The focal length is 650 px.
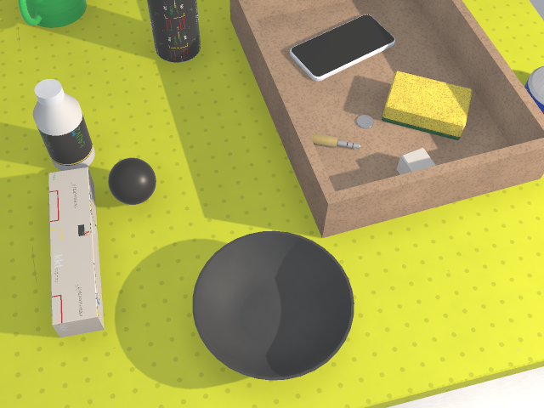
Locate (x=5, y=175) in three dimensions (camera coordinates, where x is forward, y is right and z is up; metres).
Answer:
(0.814, -0.335, 0.036)

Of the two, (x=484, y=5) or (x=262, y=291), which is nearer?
(x=262, y=291)

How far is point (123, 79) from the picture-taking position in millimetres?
908

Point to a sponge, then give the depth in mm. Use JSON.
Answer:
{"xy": [427, 105], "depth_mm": 849}

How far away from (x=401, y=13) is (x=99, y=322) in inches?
25.42

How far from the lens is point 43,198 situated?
2.614 feet

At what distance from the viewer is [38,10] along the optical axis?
93.6 cm

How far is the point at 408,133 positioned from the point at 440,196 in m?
0.118

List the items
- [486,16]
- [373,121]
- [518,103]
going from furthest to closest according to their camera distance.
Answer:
[486,16], [373,121], [518,103]

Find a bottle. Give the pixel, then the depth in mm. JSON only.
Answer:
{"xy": [62, 127], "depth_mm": 748}

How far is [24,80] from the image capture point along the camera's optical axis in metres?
0.903

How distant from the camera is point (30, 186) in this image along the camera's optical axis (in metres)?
0.806

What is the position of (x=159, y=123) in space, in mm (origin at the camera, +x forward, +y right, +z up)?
(866, -151, 108)

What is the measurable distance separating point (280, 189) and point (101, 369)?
0.300m

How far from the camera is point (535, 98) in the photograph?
86.7cm

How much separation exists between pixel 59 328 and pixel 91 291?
0.049m

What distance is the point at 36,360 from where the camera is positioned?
2.248 ft

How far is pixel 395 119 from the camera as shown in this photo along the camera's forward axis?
0.863 metres

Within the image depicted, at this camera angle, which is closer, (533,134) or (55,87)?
(55,87)
